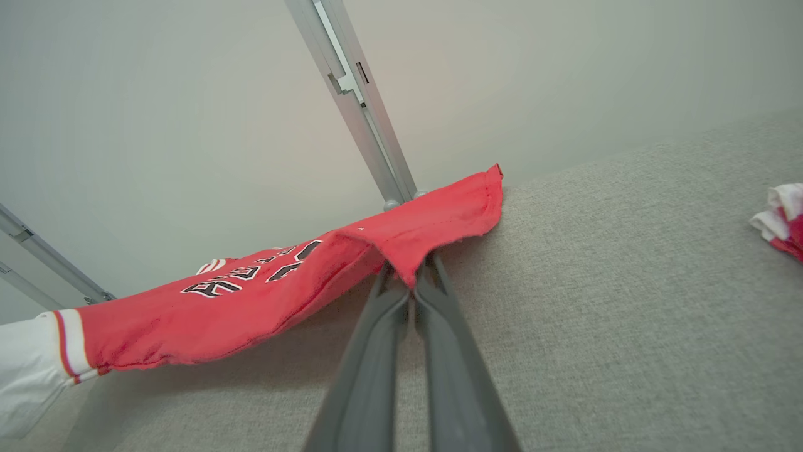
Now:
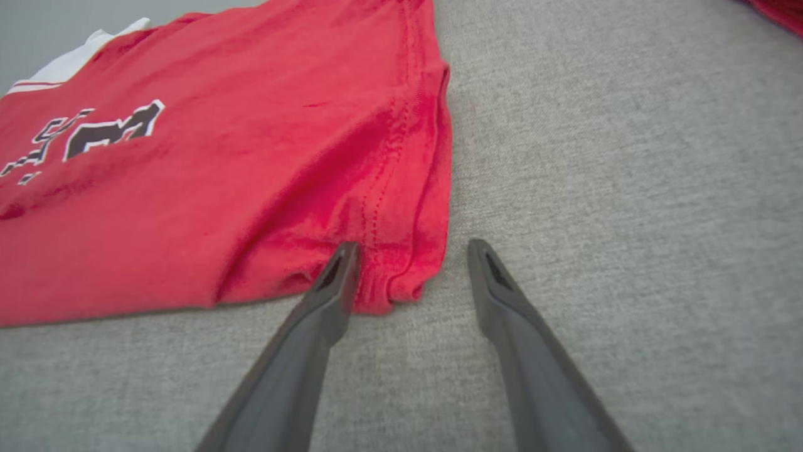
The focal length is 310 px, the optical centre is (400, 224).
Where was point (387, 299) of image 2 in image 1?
moved
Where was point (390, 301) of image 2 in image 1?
moved
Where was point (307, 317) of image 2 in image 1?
on the gripper
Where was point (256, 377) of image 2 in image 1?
on the gripper
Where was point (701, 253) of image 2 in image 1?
out of view
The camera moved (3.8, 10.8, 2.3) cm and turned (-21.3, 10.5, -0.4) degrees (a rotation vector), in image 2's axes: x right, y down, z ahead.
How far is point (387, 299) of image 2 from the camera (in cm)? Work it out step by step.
Match in image 1: it moved, so can't triangulate
Depth by eye ~ 9.3 cm
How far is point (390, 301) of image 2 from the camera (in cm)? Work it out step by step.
Match in image 1: it moved, so can't triangulate
Depth by eye ~ 9.4 cm
